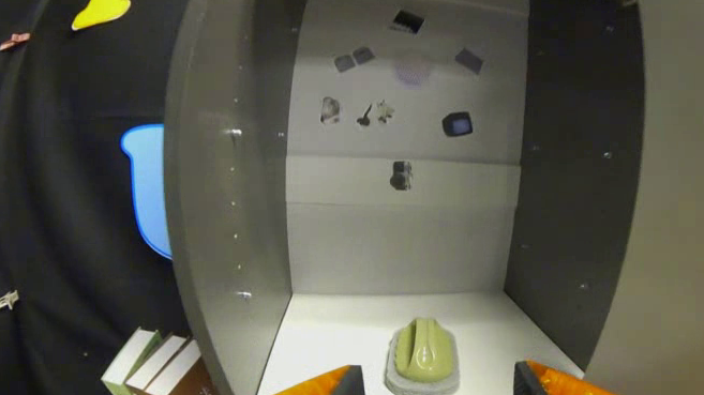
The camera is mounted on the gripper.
Of the spot at pixel (524, 65) and the spot at pixel (628, 203), which is a longer way from the camera? Answer: Probably the spot at pixel (524, 65).
Estimate the distance from the camera to the spot at pixel (335, 104). Answer: About 49.6 centimeters from the camera.
Could you estimate how far the spot at pixel (623, 376) is from the camera? Answer: Roughly 19.3 centimeters from the viewpoint.
How far from the camera would you say the spot at pixel (490, 249) is? Answer: About 54.0 centimeters from the camera.
Tell me the distance from the camera to the spot at pixel (530, 20). Answer: Looks like 44.4 centimeters.
If you stretched a string from the spot at pixel (235, 223) straight to the spot at pixel (524, 65), how long would it be? Answer: I'd say 50.6 centimeters.
